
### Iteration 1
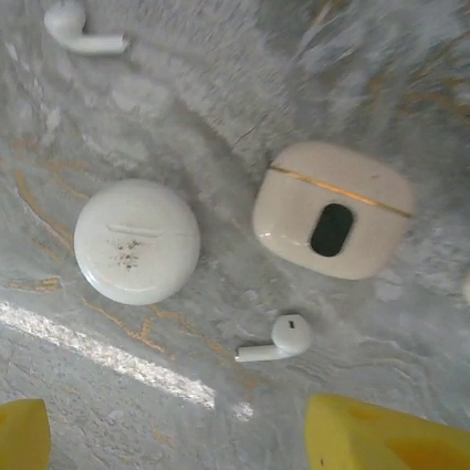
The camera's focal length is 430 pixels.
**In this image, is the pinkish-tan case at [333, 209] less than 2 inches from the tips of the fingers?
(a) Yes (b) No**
b

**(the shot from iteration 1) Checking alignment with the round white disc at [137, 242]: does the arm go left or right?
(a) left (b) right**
a

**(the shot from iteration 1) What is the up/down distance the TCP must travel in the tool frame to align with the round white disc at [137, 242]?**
0.2 inches up.


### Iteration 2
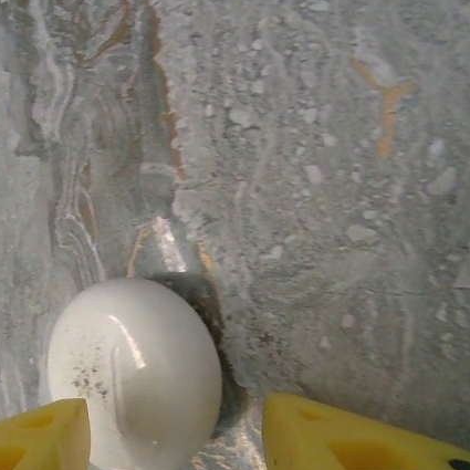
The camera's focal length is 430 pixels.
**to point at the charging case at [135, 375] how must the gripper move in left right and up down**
0.4 inches to the left, 0.3 inches up.


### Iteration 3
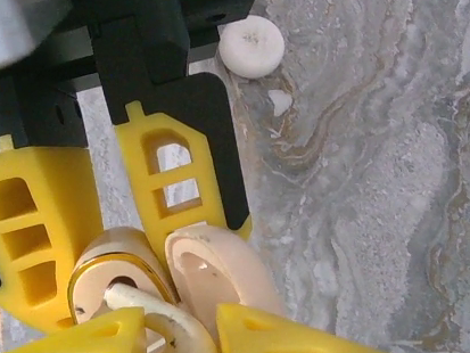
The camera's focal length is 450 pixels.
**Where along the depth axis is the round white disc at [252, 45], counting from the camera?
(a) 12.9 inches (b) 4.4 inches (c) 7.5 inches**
a

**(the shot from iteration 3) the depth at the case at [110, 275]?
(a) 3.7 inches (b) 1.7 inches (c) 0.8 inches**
a

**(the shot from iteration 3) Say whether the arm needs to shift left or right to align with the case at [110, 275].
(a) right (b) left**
b

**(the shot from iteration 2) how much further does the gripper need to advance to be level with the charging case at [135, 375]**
0.2 inches.

